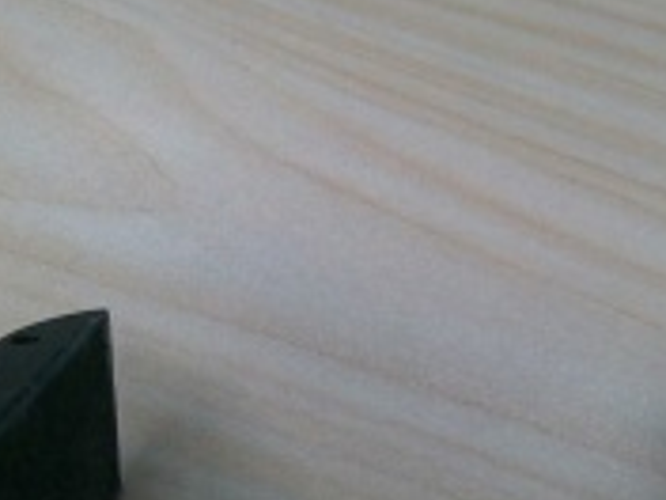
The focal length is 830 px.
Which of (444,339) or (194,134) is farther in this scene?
(194,134)

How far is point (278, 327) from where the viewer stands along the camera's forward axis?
11.3cm

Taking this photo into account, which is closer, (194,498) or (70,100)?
(194,498)

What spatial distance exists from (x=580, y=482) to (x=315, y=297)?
43mm

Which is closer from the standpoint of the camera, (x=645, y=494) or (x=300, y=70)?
(x=645, y=494)

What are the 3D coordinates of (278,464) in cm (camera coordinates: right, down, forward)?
(-0.7, 2.7, 10.2)

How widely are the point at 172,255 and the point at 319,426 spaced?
0.111 feet

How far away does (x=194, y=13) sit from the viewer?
0.478 ft

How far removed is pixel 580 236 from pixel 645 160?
0.060 feet

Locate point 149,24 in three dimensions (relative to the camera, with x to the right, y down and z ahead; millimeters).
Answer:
(-31, -39, 145)

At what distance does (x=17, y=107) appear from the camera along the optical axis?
135 millimetres

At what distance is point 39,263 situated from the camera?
119mm

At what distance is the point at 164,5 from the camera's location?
0.482 feet

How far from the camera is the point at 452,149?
129 millimetres

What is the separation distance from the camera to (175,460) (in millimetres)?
103

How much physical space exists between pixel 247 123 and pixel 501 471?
0.218 feet

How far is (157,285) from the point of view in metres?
0.117

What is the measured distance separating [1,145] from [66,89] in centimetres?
1.4

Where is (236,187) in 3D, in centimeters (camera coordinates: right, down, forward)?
(-1.4, -0.9, 12.6)

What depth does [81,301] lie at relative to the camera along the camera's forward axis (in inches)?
4.55
